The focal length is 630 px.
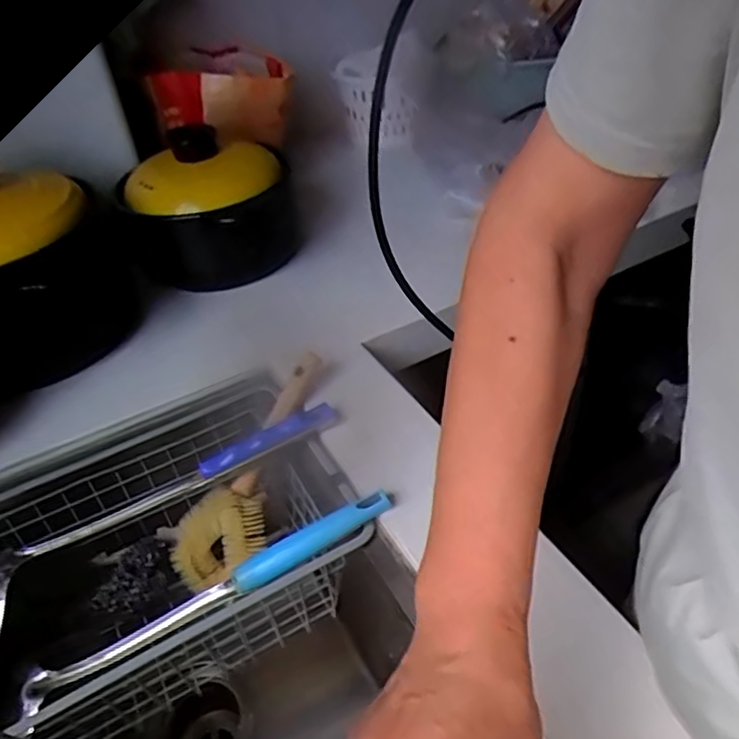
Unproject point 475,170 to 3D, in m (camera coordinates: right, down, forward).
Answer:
(0.155, -0.291, 0.922)

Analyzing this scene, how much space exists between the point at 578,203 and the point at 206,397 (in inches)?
17.36

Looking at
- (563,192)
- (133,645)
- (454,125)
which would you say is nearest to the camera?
(563,192)

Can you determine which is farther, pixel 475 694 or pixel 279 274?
pixel 279 274

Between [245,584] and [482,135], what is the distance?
2.889 ft

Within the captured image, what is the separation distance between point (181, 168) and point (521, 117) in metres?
0.662

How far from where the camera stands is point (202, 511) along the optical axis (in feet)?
1.871

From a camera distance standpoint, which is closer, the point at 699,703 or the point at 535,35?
the point at 699,703

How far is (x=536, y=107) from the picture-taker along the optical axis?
1.149 meters

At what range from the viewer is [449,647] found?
0.268 metres

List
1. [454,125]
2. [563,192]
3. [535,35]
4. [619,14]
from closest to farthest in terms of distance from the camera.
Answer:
1. [619,14]
2. [563,192]
3. [454,125]
4. [535,35]

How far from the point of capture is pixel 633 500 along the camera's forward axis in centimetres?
119.4

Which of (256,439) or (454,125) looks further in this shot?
(454,125)

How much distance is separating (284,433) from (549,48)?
97.8 cm

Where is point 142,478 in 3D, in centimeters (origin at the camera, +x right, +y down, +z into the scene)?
(-22.0, 10.6, 61.3)

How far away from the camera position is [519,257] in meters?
0.303

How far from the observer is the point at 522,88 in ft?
3.689

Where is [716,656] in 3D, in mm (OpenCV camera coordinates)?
(165, 136, 300)

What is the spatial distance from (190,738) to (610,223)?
64.3cm

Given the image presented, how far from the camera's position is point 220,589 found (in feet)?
1.608

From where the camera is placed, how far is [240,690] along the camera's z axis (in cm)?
60.8

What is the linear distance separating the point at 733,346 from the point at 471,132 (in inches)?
37.11

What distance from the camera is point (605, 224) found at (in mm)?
298
